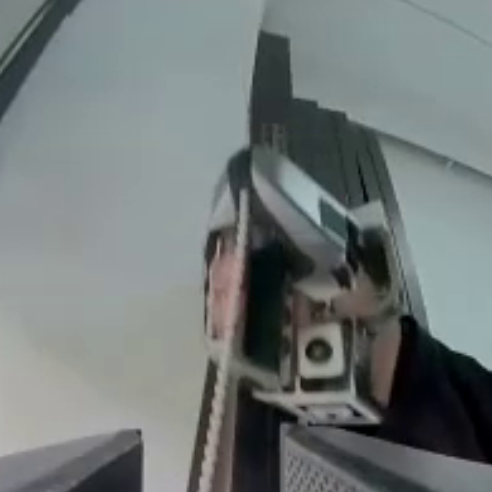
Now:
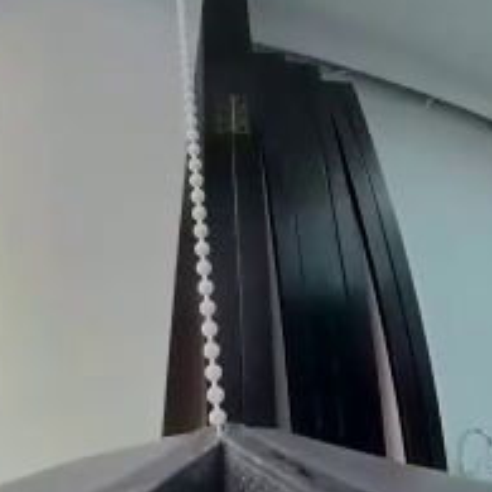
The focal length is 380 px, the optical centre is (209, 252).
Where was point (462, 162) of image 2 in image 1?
[480, 223]
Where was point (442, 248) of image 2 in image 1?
[458, 304]
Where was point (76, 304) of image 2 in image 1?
[146, 257]
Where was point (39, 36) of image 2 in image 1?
[127, 59]
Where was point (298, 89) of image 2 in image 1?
[329, 131]
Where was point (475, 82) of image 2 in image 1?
out of view
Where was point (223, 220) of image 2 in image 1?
hidden
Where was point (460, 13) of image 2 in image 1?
[481, 80]
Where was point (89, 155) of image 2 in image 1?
[164, 150]
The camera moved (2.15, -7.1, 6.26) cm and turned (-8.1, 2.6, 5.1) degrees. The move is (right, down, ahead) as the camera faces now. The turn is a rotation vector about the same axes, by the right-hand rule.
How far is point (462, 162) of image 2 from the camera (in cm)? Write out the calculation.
In image 1: (480, 223)
Lens distortion: too large to triangulate
Depth ≈ 184.4 cm
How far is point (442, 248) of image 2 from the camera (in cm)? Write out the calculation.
In image 1: (458, 304)
Lens distortion: too large to triangulate
Depth ≈ 164.7 cm
